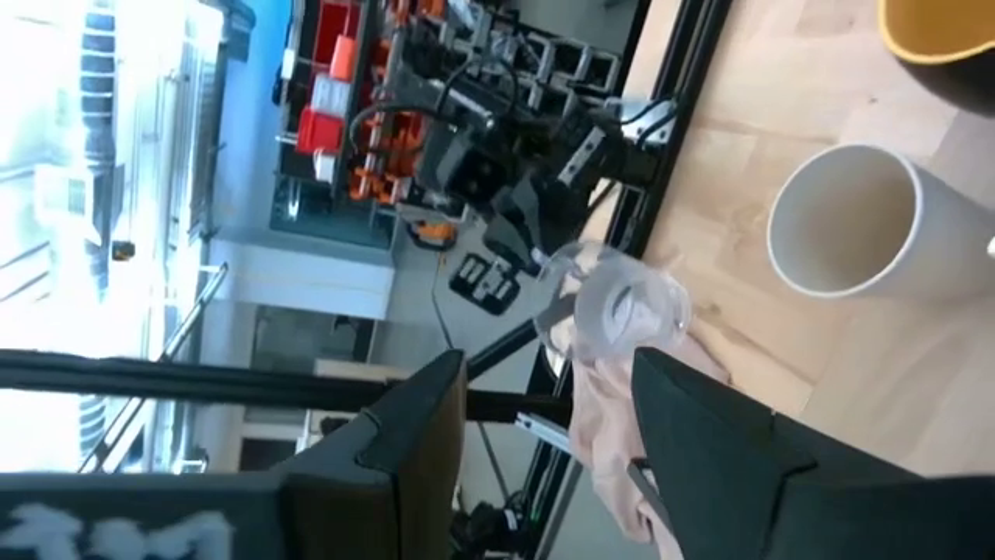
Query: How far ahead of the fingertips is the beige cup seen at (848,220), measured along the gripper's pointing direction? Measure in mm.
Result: I'd say 195 mm.
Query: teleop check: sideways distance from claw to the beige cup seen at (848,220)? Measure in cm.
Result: Something like 19.6 cm to the right.
